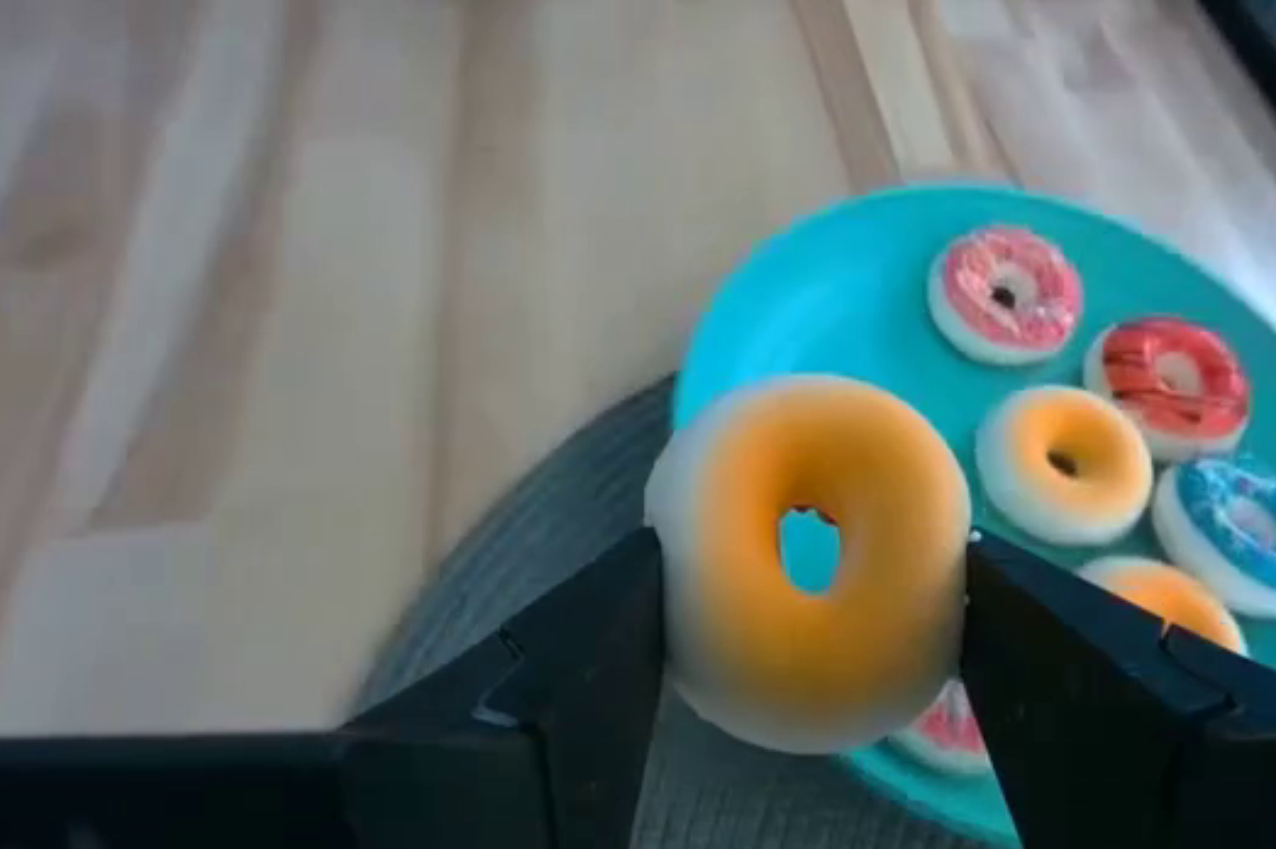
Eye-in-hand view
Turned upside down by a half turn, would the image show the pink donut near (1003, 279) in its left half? Yes.
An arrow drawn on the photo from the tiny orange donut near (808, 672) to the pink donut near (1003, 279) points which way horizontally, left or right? Right.
